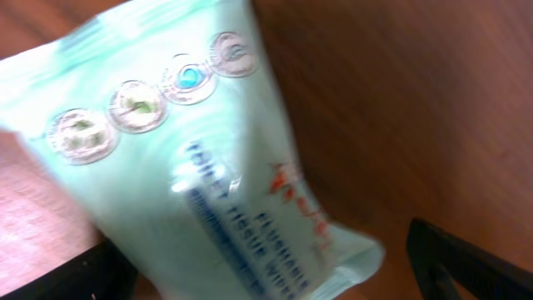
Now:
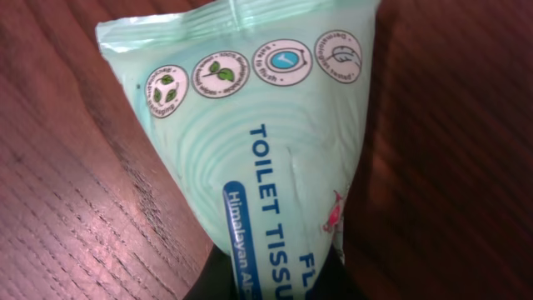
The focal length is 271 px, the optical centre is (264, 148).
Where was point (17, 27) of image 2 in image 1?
out of view
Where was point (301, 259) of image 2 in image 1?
on the gripper
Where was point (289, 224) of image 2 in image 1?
moved
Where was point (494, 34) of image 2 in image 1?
out of view
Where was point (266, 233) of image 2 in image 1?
moved
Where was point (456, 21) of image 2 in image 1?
out of view
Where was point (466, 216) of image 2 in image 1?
[396, 143]
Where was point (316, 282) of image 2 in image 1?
on the gripper
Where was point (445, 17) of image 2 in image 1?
out of view
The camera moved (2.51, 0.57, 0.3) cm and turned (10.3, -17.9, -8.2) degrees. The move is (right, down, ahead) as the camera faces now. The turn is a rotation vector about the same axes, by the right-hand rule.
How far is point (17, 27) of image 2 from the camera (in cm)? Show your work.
Match in image 1: out of view, so can't triangulate
Estimated depth ~ 10.6 cm
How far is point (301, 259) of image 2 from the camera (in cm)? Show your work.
Match in image 1: it moves with the camera, so can't triangulate
Estimated depth ~ 6.4 cm
